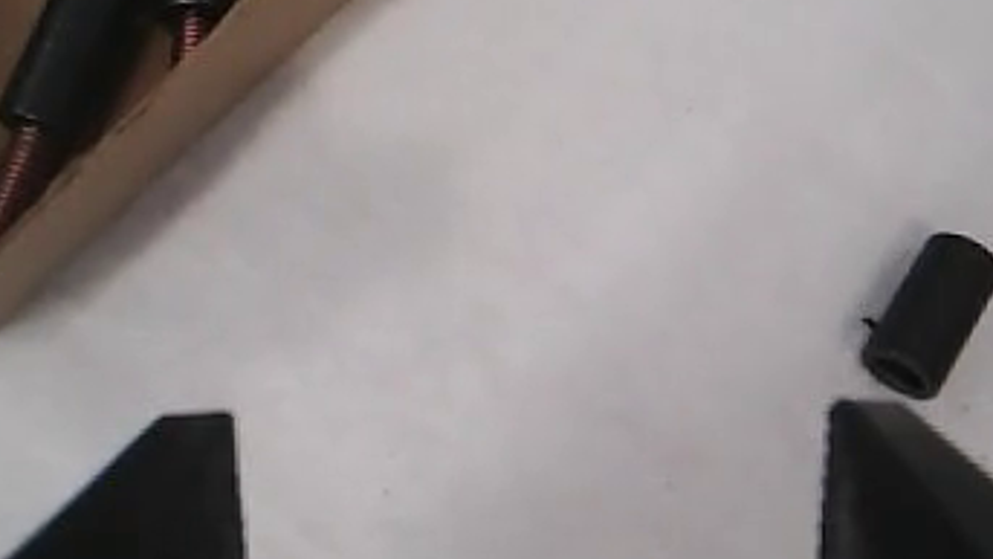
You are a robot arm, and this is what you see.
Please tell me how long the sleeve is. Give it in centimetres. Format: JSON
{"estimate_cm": 3.8}
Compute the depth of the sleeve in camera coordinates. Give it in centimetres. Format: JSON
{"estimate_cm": 31.1}
